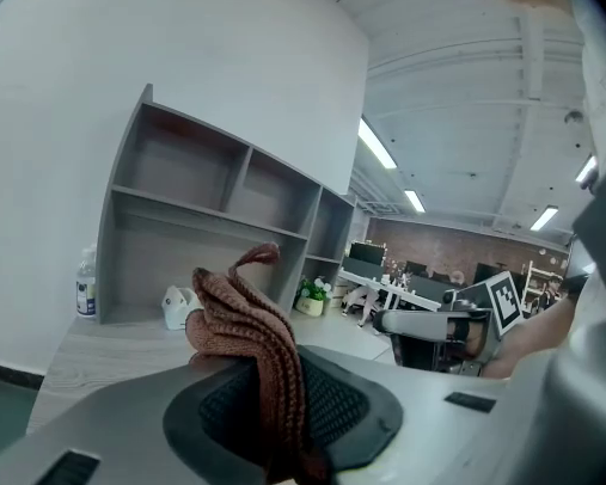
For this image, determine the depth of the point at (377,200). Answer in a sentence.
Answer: From the viewpoint of this photo, the point at (377,200) is 483.8 cm away.
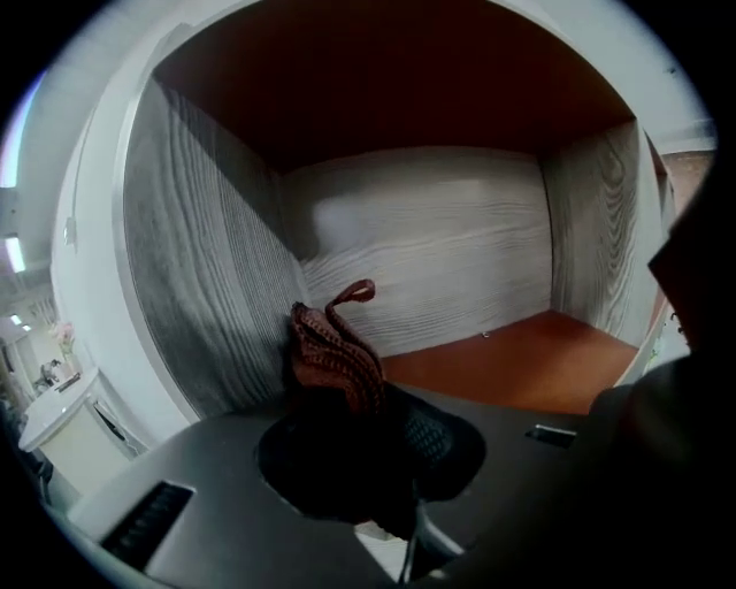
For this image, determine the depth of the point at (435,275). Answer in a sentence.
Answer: From the viewpoint of this photo, the point at (435,275) is 16.5 cm away.
